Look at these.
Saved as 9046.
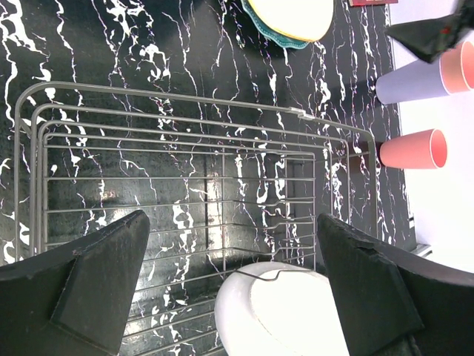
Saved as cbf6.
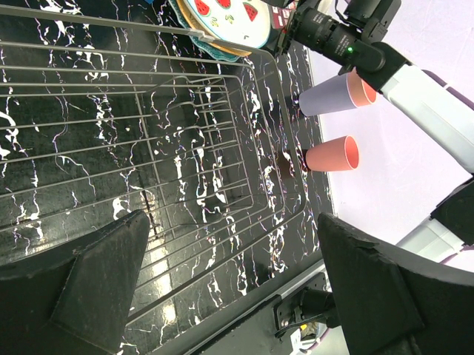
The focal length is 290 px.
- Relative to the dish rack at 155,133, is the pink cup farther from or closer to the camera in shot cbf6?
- farther
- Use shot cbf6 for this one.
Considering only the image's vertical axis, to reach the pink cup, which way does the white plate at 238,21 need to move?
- down
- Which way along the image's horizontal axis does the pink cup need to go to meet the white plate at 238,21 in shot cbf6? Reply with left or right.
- left
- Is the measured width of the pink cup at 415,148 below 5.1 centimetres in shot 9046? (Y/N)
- N
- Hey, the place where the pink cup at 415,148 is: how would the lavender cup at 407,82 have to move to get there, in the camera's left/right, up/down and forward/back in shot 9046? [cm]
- 0.9 centimetres to the right; 13.0 centimetres down; 0.9 centimetres back
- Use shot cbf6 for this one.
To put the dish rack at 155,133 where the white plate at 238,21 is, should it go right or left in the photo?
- right
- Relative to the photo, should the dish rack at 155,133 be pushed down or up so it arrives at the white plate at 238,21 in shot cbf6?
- up
